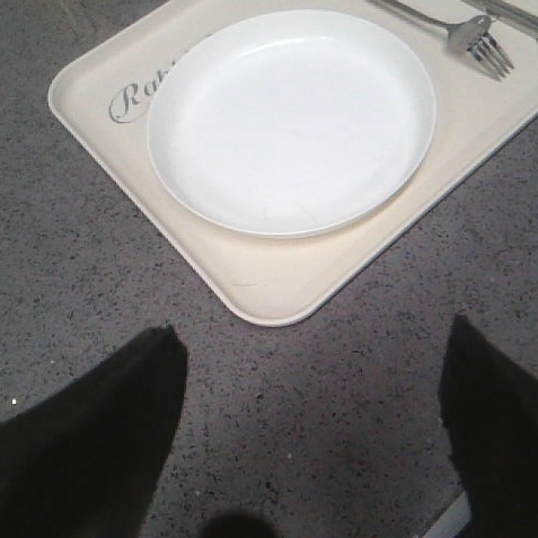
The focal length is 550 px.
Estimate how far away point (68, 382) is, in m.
0.301
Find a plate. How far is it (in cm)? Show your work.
Location: (291, 123)
Endpoints: (148, 123), (434, 123)
Span in pixels = 434 - 148 = 286 px
Physical span ≈ 18.3 cm
Depth = focal length × physical span / span in pixels = 550 × 18.3 / 286 = 35.2 cm
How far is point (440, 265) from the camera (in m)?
0.311
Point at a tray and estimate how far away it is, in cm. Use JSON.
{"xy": [273, 281], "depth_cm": 31.6}
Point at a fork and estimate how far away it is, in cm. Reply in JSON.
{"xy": [468, 36], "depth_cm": 37.7}
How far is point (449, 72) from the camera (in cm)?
37.9
